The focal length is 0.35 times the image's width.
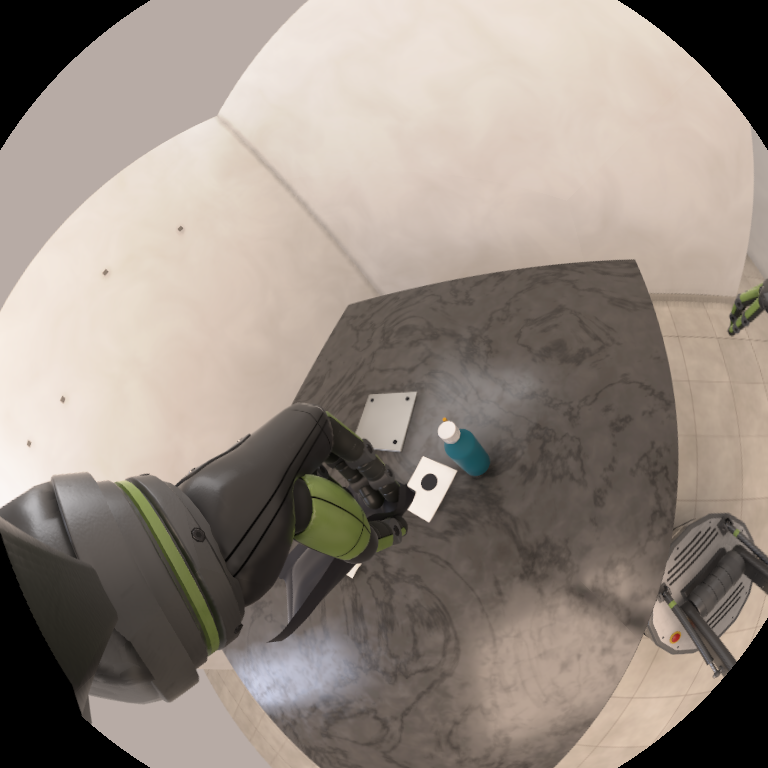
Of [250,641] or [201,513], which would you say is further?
[250,641]

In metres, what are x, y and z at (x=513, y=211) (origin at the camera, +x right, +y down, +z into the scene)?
(0.687, -0.915, 1.120)

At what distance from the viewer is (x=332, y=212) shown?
1.558m

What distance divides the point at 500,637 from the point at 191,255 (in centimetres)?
183.0

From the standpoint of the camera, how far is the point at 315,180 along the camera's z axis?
1.347 meters

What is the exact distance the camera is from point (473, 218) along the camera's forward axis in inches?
49.85

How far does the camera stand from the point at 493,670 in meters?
0.260

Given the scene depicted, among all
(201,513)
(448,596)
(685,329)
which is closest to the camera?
(201,513)

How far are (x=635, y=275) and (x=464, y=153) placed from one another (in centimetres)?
98.4

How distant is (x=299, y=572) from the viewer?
0.652ft

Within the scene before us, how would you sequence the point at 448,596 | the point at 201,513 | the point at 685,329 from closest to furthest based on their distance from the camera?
the point at 201,513
the point at 448,596
the point at 685,329

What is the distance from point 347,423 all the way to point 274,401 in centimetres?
83.9

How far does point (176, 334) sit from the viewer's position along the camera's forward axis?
1054mm

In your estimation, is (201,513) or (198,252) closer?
(201,513)

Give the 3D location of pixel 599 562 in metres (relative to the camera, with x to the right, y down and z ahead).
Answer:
(0.370, 0.307, 0.287)

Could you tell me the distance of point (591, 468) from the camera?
1.279 feet

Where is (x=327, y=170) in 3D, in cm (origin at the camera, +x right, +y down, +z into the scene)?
(-34.3, -129.5, 126.2)

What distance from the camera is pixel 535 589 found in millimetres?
328

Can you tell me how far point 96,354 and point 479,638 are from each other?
1.662m

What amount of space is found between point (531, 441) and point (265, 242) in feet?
5.498

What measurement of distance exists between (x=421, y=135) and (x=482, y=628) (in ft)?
5.821

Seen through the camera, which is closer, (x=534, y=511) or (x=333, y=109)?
(x=534, y=511)

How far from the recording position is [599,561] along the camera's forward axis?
288 mm
